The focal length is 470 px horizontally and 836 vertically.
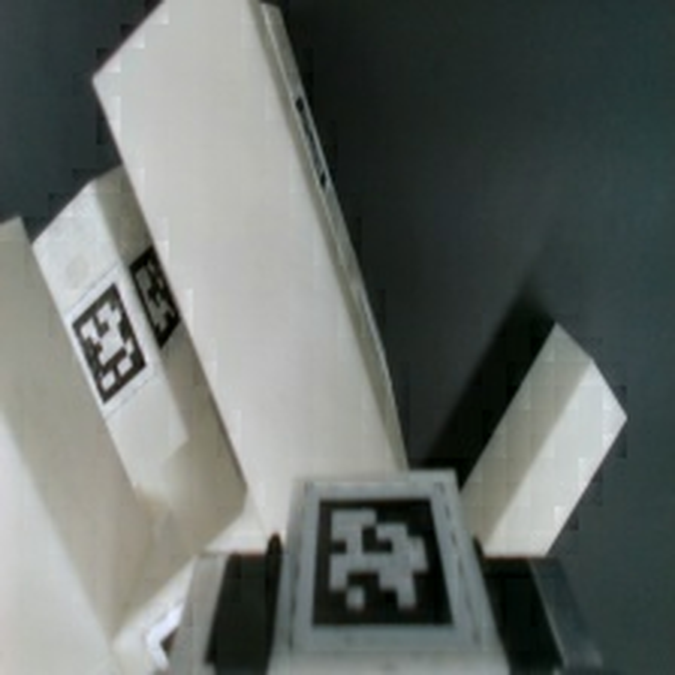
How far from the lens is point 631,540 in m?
0.22

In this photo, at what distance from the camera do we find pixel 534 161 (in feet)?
0.64

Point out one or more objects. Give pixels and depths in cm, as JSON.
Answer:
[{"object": "dark table", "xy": [513, 152], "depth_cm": 19.4}, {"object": "post", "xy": [528, 453], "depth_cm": 18.8}]

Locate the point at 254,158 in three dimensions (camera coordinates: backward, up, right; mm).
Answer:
(-94, 19, -17)

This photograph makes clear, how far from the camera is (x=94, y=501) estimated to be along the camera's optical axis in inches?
4.78

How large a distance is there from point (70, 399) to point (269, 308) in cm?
6.1

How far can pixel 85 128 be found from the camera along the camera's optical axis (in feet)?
0.61

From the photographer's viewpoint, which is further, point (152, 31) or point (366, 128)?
point (366, 128)

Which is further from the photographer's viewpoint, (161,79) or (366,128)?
(366,128)

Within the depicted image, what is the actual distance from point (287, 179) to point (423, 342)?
121mm

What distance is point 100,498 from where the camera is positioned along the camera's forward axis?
0.12 meters

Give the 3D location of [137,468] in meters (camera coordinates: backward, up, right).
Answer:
(-0.168, -0.027, -0.072)

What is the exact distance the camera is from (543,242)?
0.658 ft

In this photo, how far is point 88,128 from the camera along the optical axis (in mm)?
186

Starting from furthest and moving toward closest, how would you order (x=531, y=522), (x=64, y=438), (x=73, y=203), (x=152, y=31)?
1. (x=531, y=522)
2. (x=73, y=203)
3. (x=64, y=438)
4. (x=152, y=31)

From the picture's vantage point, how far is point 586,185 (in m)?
0.20

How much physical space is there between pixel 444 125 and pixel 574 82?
5.2 centimetres
